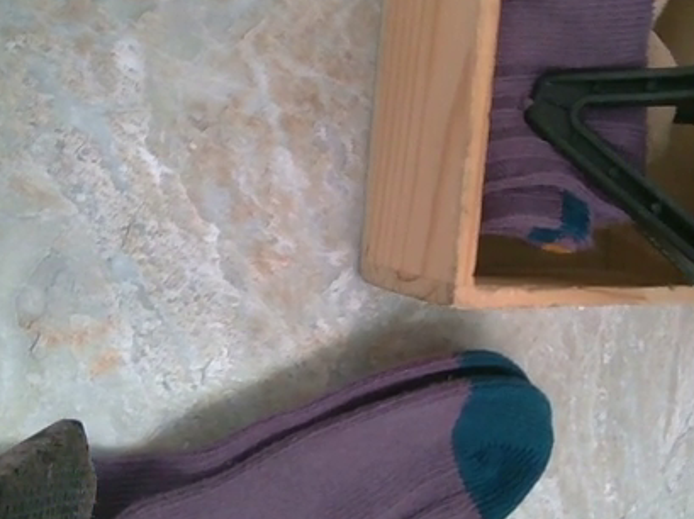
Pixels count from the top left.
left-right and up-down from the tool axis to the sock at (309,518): 2.6 centimetres left, 9.6 centimetres down
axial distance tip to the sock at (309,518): 6.6 centimetres
